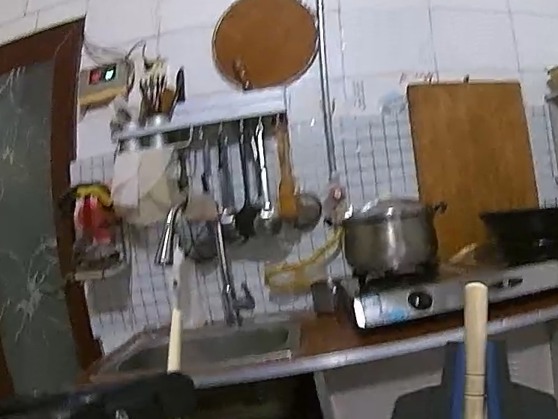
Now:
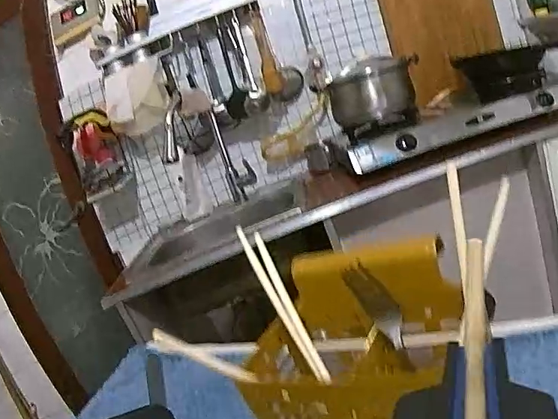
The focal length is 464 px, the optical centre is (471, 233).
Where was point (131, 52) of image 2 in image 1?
[149, 135]
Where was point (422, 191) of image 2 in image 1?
[431, 357]
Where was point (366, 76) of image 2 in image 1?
[386, 218]
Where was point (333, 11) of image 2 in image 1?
[364, 141]
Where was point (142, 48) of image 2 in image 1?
[161, 134]
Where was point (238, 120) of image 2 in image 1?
[245, 237]
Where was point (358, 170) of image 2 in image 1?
[362, 322]
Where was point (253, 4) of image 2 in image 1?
[282, 116]
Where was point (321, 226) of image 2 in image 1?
[311, 378]
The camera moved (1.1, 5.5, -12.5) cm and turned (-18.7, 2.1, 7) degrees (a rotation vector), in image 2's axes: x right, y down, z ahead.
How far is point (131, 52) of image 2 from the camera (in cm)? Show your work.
Same point in image 1: (149, 135)
Lens distortion: too large to triangulate
Estimated depth ≈ 109.2 cm
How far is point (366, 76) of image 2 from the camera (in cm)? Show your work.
Same point in image 1: (386, 218)
Lens distortion: too large to triangulate
Estimated depth ≈ 114.9 cm
